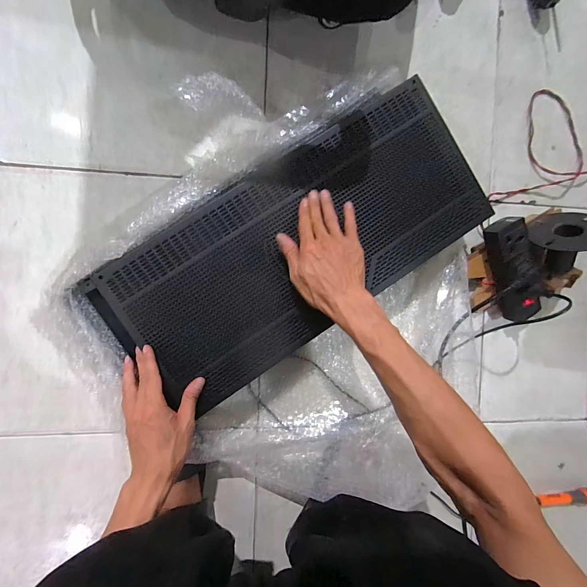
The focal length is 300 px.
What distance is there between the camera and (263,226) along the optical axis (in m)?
0.41

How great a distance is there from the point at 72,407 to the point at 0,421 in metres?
0.10

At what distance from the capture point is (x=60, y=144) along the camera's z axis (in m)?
0.44

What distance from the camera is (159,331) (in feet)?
1.31

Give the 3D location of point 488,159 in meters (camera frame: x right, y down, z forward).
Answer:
(0.339, -0.232, 0.518)

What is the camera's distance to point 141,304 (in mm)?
398

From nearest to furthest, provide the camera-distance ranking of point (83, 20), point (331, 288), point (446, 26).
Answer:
point (331, 288), point (83, 20), point (446, 26)

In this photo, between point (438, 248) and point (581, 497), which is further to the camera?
point (581, 497)

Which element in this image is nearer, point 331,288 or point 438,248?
point 331,288

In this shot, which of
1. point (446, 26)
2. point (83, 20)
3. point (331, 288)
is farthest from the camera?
point (446, 26)

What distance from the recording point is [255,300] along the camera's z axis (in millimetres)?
416

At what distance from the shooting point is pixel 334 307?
35.2 centimetres

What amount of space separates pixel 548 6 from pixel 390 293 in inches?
21.37

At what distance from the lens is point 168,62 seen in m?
0.45

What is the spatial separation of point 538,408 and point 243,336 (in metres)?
0.56

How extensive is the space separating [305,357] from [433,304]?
22.9 cm

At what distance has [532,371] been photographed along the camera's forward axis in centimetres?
54.4

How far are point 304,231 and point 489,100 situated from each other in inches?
16.46

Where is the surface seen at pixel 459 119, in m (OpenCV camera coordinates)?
(0.285, -0.299, 0.510)

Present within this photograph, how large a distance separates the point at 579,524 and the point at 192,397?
863mm

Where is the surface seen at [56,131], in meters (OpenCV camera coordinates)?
(-0.350, -0.239, 0.440)

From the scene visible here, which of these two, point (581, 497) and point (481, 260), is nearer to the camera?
point (481, 260)

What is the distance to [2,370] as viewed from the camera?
17.11 inches
